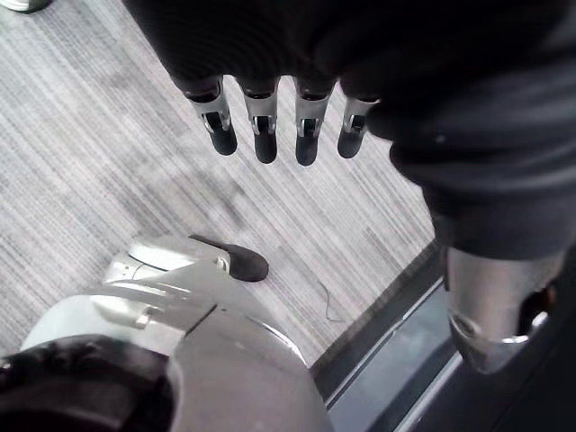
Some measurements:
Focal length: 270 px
### camera to the point at column 246, row 228 distance pls
Tell me briefly.
Around 59.0 cm.

### I'd like to know the distance between the point at column 490, row 218 and the point at column 246, row 228. Tell me briefly.
Around 54.8 cm.

### Say the depth of the point at column 22, row 310. Tell me briefly.
48.5 cm.

### Checking: how far is the point at column 440, row 174 from my camera right now? Tell me briefly.
The depth is 6.3 cm.

### What is the distance between the point at column 440, row 174 and the point at column 24, row 292, measured point to point? Tell me briefly.
The distance is about 68.7 cm.

